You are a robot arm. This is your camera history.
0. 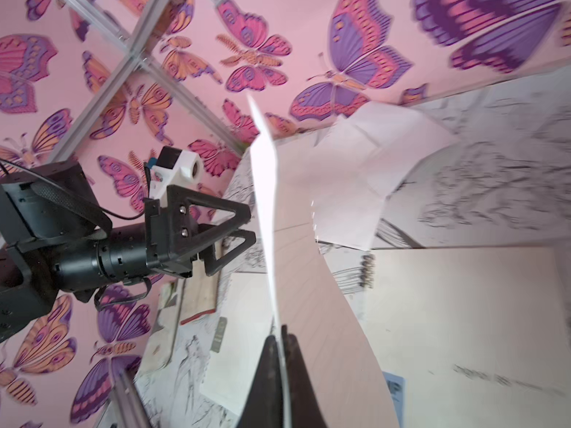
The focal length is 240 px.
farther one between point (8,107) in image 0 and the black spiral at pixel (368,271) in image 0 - Point (8,107) in image 0.
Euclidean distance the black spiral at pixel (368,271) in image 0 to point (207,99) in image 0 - 66.8 cm.
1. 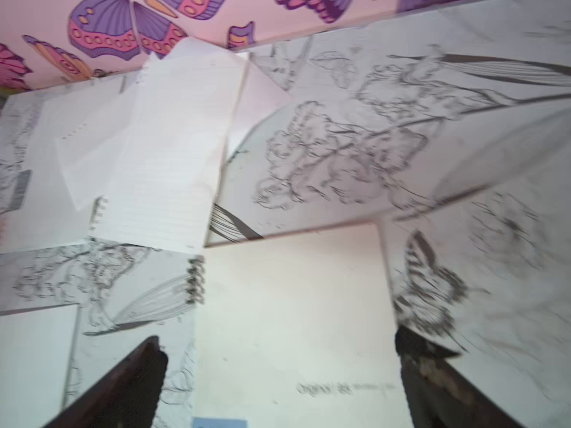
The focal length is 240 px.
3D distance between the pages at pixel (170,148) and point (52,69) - 37.3 cm.
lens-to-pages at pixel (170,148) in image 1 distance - 32.9 cm.
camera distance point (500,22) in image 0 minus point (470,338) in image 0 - 7.3 cm.
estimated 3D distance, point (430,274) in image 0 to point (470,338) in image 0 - 7.2 cm.
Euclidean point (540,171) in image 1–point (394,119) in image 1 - 12.6 cm.
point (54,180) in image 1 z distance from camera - 36.6 cm.
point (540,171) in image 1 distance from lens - 21.0 cm.
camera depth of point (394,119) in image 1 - 25.9 cm.
